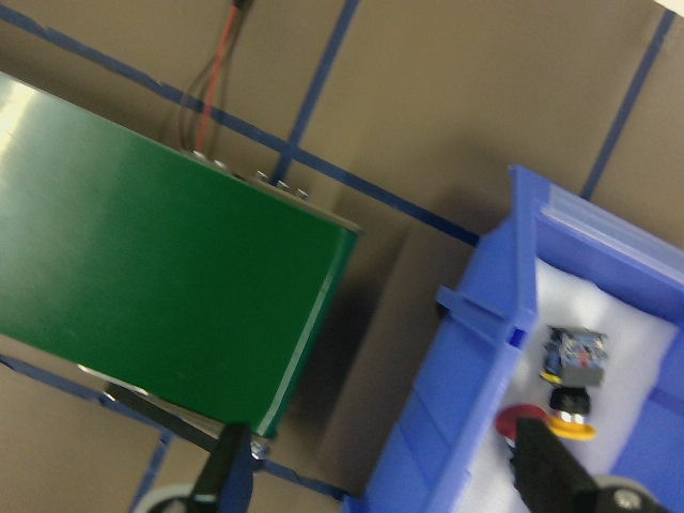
Please tell me the depth of the spot at (580, 484) as seen from the camera. In inches, please. Number only. Answer: 4.4
Please tell me the depth of the spot at (174, 289) as seen from the camera. In inches, please. Number only. Answer: 12.6
Please tell me the depth of the spot at (575, 51) as seen from the camera. In inches, please. Number only. Answer: 15.8
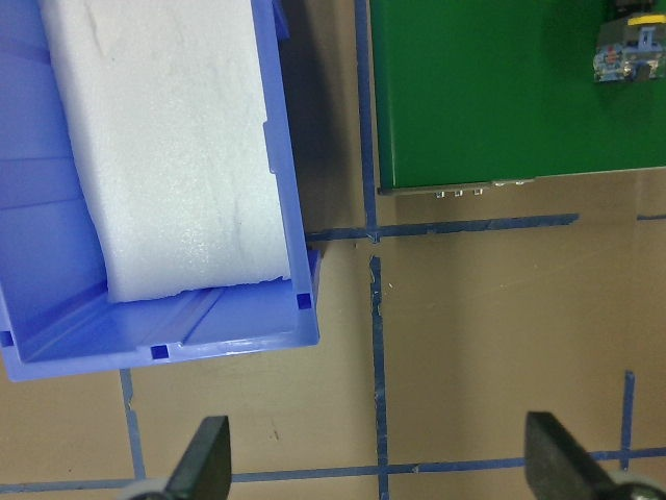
Please tell me the depth of the spot at (380, 209) as seen from the camera. In inches, please. Number only. Answer: 16.7
Please tell me the depth of the spot at (578, 68) as seen from the camera. In inches, please. Number only. Answer: 13.2
Please tell me the depth of the spot at (255, 246) as seen from the camera. In inches, please. Number only. Answer: 15.6
